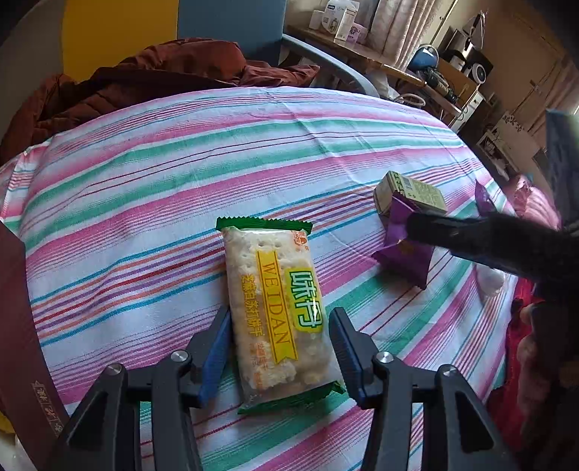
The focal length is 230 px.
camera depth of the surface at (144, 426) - 2.8 inches
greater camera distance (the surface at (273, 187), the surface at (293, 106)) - the surface at (293, 106)
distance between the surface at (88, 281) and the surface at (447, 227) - 8.3 inches
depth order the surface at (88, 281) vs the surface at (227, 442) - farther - the surface at (88, 281)
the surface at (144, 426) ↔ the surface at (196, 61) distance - 17.8 inches
